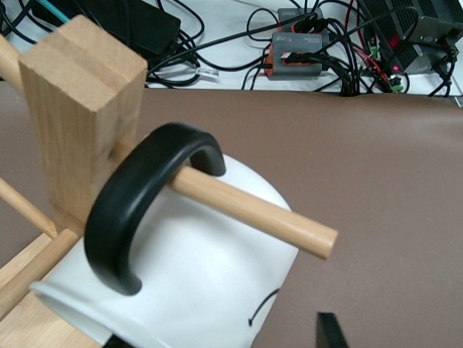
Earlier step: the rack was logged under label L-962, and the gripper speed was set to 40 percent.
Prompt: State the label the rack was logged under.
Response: L-962

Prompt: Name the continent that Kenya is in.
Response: Africa

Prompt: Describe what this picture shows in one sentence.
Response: A white object with a curved black handle hangs on a wooden peg of a wooden stand, over a brown surface with black cables and electronics behind it.

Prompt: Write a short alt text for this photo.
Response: A white item with a black handle hanging on a wooden peg.

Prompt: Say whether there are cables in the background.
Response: Yes, there are black cables at the top of the photo.

Prompt: How far are the tips of the gripper jaws from the black handle located at (137, 211)? I need it in cm.
Response: 7.8

